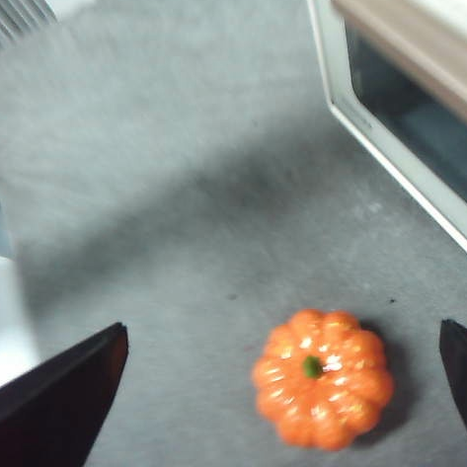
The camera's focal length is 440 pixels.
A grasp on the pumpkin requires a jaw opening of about 82 mm.
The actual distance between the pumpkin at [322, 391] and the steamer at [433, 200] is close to 151 mm.
